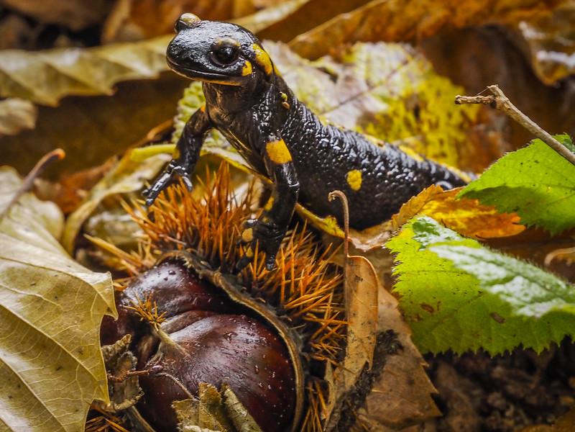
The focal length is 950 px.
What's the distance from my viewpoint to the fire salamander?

The fire salamander sits about 6.9 in away.

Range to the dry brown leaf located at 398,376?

It's 6.8 in away.

